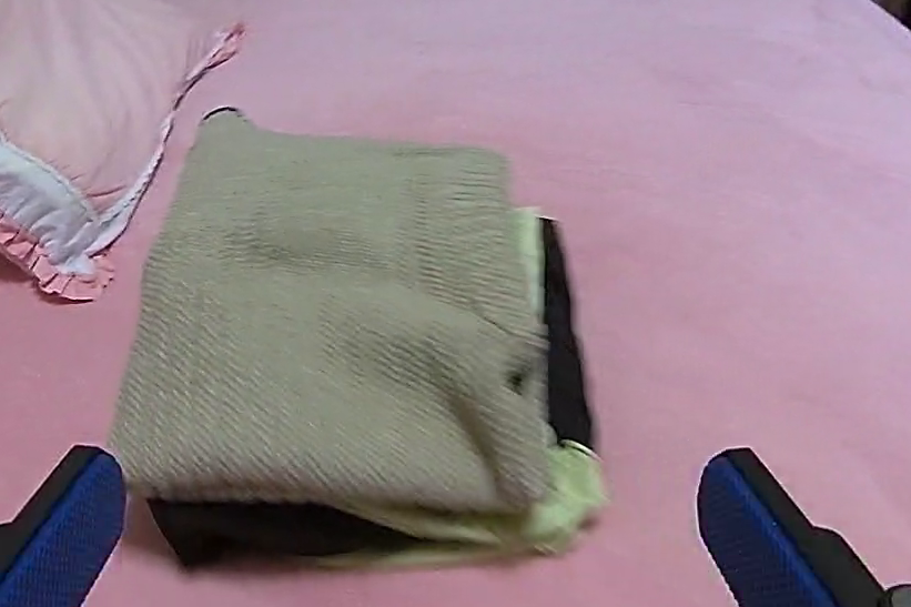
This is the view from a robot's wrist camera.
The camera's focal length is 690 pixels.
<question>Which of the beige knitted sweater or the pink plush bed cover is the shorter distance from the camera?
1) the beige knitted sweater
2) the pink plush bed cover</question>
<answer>1</answer>
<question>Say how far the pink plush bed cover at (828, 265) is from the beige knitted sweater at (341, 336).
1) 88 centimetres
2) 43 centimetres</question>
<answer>2</answer>
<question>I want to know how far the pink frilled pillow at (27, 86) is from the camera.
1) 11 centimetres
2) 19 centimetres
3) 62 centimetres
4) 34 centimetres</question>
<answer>3</answer>
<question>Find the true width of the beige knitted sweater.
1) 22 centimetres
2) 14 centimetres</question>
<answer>1</answer>
